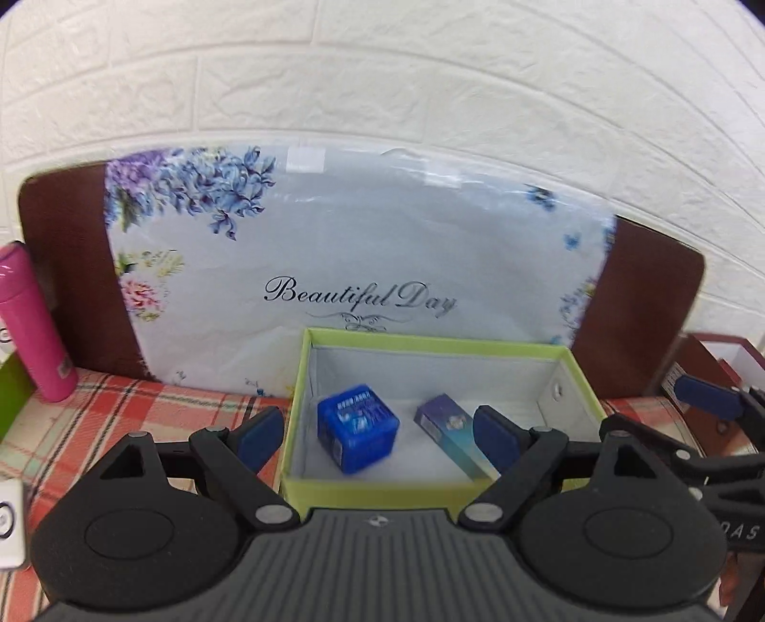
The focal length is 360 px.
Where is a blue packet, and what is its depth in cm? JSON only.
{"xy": [357, 426], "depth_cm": 28.6}
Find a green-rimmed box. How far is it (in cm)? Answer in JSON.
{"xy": [538, 385], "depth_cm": 37.7}
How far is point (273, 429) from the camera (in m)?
0.124
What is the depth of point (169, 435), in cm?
30.1
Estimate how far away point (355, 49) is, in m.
0.215
